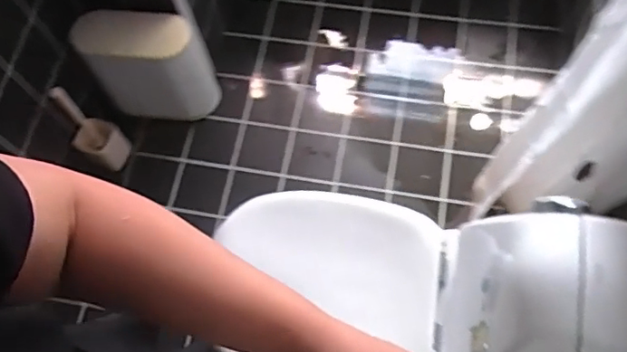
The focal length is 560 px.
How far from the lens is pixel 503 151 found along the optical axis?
1439 millimetres

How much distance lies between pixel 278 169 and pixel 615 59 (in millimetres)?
1036

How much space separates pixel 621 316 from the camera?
2.200 ft

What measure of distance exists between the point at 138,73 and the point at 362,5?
787 millimetres

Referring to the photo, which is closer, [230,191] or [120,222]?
[120,222]

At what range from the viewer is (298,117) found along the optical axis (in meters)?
1.727

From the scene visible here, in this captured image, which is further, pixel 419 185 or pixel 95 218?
pixel 419 185

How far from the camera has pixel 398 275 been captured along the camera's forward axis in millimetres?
1064

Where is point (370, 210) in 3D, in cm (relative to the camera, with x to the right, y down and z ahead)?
(11.0, 6.7, 109.1)

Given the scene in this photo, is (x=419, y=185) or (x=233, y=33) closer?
(x=419, y=185)

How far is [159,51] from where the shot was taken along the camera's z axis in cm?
138.7

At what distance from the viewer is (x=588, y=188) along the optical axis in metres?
1.083

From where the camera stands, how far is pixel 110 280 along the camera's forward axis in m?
0.423

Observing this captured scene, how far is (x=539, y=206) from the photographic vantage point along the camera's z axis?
847mm

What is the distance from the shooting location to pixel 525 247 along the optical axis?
763 mm

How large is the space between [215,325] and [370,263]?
67.5 centimetres

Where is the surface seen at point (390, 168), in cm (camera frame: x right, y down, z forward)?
(22.3, -2.1, 162.0)

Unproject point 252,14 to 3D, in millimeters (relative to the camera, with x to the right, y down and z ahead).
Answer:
(-199, -527, 1827)

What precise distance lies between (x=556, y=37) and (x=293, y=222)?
3.803 feet

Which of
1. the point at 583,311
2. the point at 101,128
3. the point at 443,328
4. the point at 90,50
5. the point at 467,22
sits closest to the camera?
the point at 583,311

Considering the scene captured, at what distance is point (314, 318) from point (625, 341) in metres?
0.440

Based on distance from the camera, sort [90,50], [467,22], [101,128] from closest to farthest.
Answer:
1. [90,50]
2. [101,128]
3. [467,22]

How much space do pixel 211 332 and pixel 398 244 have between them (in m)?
0.670
